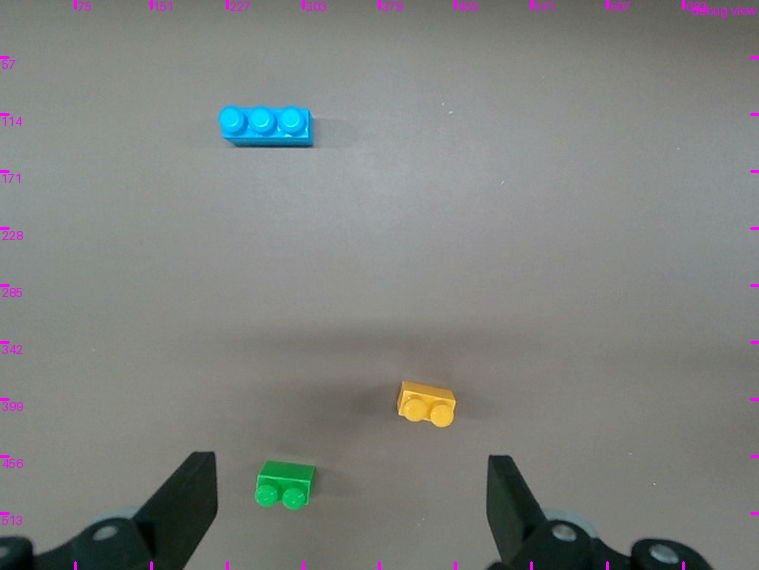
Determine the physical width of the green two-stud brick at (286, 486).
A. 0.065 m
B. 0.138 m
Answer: A
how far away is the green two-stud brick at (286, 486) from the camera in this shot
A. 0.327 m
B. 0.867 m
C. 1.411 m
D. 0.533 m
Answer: D
